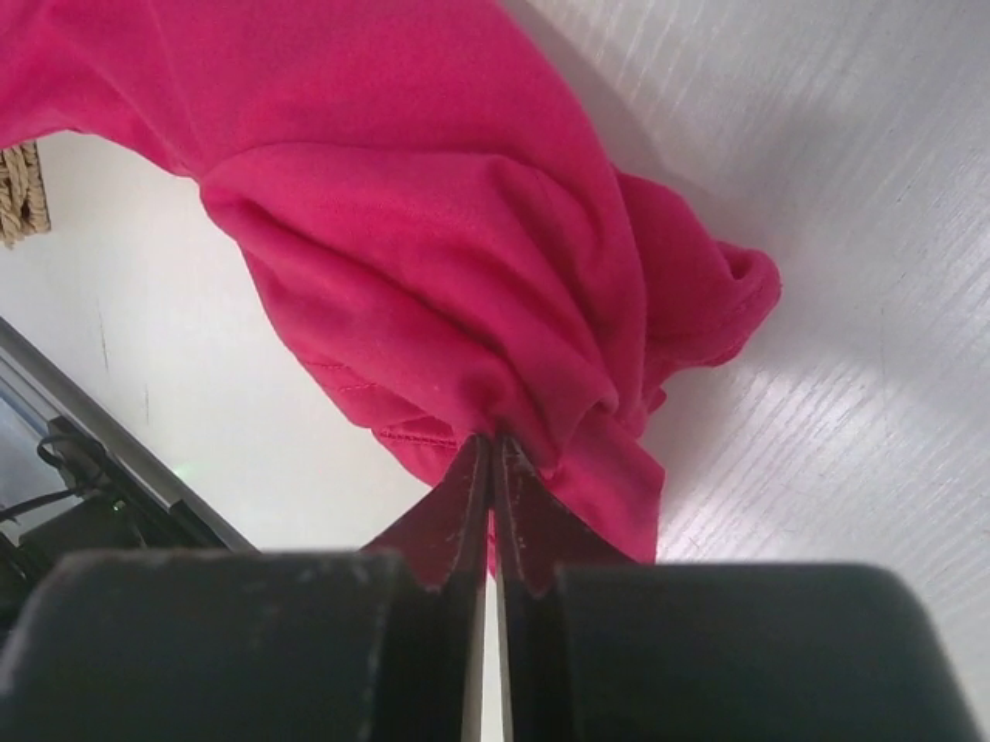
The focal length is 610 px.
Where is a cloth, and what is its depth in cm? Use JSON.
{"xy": [458, 266], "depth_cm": 14.0}
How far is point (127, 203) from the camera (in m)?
0.288
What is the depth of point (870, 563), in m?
0.161
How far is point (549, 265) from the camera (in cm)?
13.7
